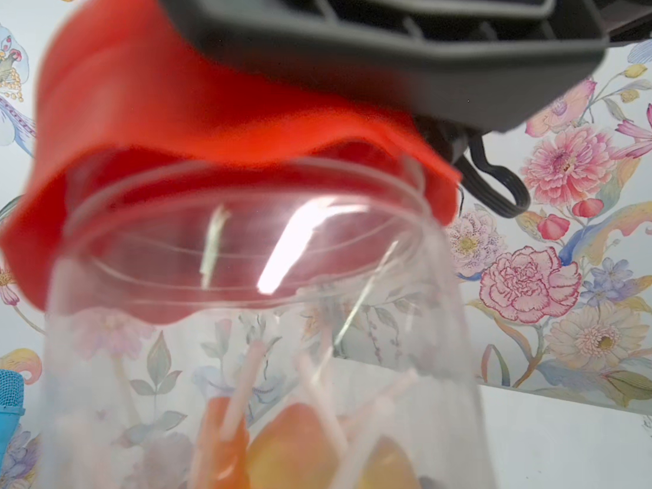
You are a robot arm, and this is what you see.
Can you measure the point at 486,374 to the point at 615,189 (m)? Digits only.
0.377
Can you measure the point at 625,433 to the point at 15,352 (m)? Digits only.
0.803
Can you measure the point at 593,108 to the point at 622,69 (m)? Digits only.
0.051
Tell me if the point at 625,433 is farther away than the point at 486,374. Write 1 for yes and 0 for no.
0
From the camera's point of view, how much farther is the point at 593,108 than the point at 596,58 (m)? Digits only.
0.532
